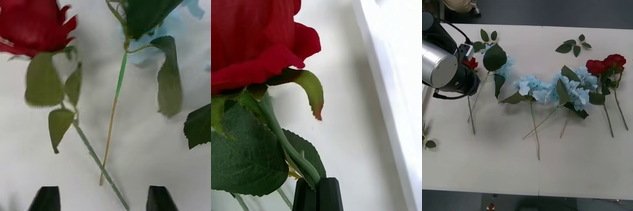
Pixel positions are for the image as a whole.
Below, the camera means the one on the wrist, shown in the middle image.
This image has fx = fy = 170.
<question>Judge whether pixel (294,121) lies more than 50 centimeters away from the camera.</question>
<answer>no</answer>
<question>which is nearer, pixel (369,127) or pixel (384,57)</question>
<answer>pixel (384,57)</answer>
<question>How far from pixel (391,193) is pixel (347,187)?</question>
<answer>5.5 centimeters</answer>
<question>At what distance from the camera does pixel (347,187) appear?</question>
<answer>23.0 centimeters</answer>
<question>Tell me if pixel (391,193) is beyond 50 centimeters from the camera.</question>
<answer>no</answer>
